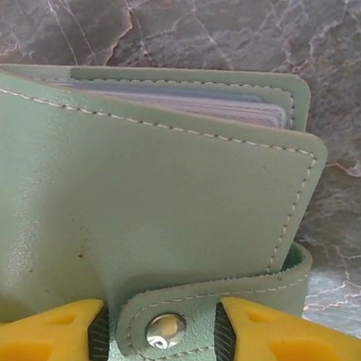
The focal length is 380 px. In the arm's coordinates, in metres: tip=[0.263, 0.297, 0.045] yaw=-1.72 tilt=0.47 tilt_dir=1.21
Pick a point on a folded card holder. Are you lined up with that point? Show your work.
Folded card holder: at (137, 193)
Going straight down, the gripper lands at: (161, 313)
Error right in the image ~ -0.003 m
Error up in the image ~ 0.033 m
Image right, in the arm's axes = (cos(yaw), sin(yaw)) = (cos(-1.72), sin(-1.72)) = (-0.149, -0.989)
Image up, in the arm's axes = (-sin(yaw), cos(yaw)) = (0.989, -0.149)
Move = error right * image right + error up * image up = -0.003 * (-0.149, -0.989) + 0.033 * (0.989, -0.149) = (0.033, -0.002) m
Target = tip + move = (0.263, 0.297) + (0.033, -0.002) = (0.296, 0.295) m
Length of the move = sqrt(0.033**2 + (-0.002)**2) = 0.033 m
Lined up (within 0.02 m)? 0.033 >= 0.02, so no
